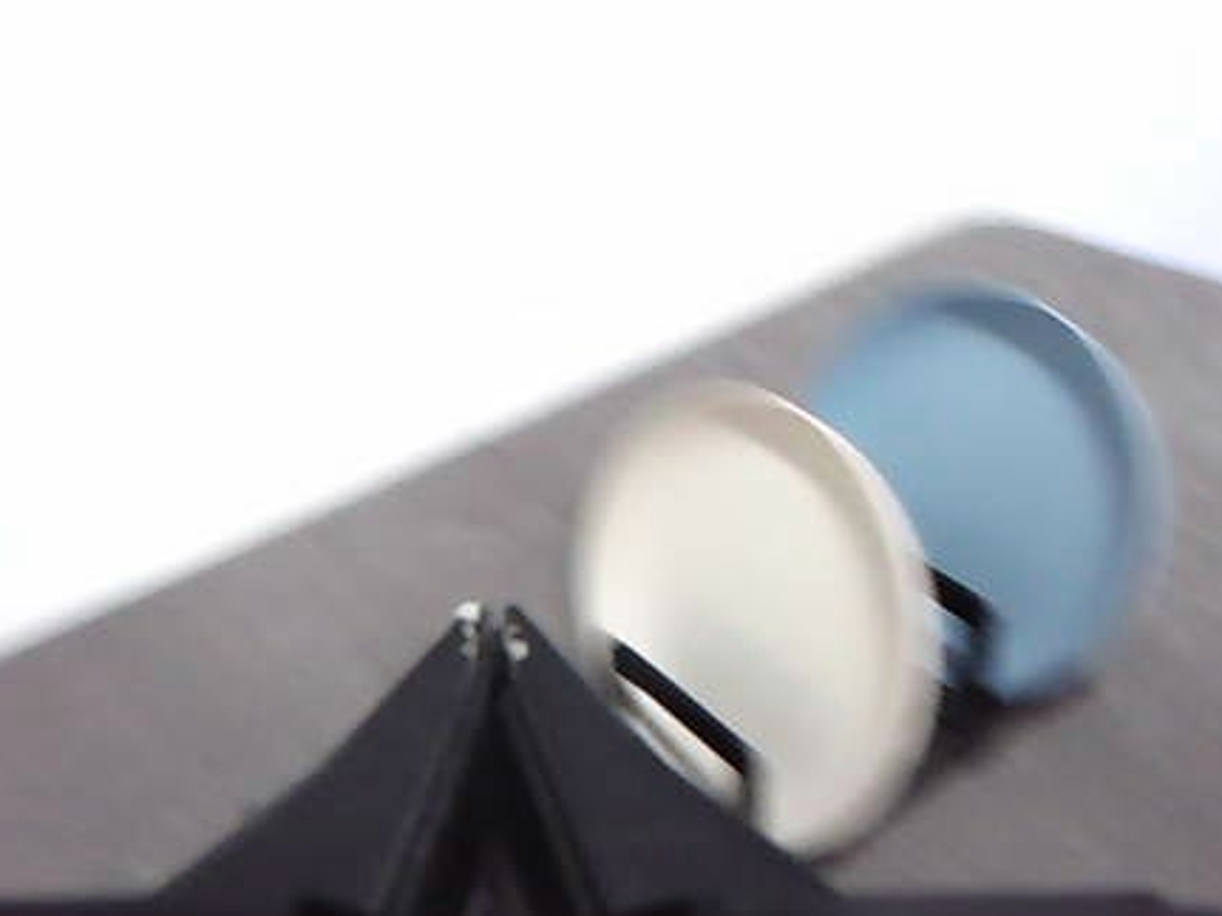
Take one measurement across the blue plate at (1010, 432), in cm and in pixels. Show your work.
Actual size ≈ 19.2 cm
Edge pixels: (912, 297), (1115, 628)
Apparent size = √((1115 − 912)² + (628 − 297)²) = 388 px
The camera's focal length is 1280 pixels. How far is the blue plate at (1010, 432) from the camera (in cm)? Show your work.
Distance = focal length × actual size ÷ apparent size = 1280 × 19.2 ÷ 388 = 63.3 cm
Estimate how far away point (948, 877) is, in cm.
57.1
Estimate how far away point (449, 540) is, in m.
0.853
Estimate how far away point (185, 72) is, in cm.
74.5
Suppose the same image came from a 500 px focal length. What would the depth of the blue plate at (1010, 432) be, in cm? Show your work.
Distance = focal length × actual size ÷ apparent size = 500 × 19.2 ÷ 388 = 24.7 cm
